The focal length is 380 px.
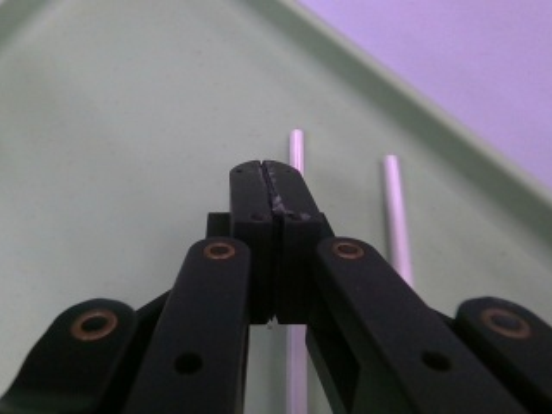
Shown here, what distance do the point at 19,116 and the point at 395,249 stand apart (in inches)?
5.85

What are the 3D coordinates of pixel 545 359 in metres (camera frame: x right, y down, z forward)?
(0.035, 0.020, 0.053)

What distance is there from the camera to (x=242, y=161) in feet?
0.389

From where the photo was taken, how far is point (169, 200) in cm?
11.9

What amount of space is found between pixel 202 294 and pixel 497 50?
0.378 ft

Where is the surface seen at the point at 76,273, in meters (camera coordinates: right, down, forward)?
(-0.066, 0.022, 0.118)

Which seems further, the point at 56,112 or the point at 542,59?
the point at 56,112

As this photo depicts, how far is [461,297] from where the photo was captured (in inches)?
3.87

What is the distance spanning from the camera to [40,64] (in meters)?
0.147

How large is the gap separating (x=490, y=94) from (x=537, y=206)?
0.039 meters

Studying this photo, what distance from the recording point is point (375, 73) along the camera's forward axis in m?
0.108

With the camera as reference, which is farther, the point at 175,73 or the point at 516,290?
the point at 175,73

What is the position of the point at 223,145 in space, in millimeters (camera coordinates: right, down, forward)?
(-17, -20, 122)

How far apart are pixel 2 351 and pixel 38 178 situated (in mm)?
61

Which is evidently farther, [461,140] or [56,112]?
[56,112]

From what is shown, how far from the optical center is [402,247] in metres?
0.103

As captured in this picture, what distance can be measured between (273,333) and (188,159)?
0.061 metres

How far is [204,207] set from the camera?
0.117 meters

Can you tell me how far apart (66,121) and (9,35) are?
0.188ft

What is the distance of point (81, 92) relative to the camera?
139 millimetres

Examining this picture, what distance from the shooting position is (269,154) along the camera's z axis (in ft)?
0.386
